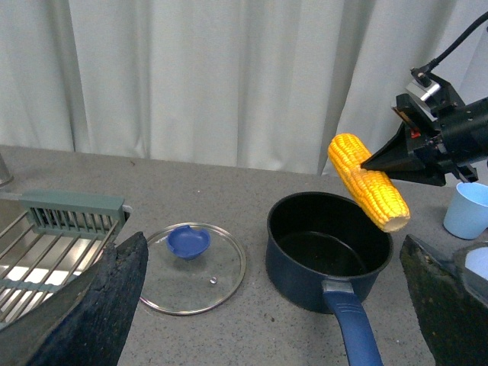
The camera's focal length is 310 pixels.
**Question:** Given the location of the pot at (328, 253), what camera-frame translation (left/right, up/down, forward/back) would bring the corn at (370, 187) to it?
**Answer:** Left: 5 millimetres, then down: 106 millimetres, then forward: 150 millimetres.

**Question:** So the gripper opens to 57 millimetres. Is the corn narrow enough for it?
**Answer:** Yes.

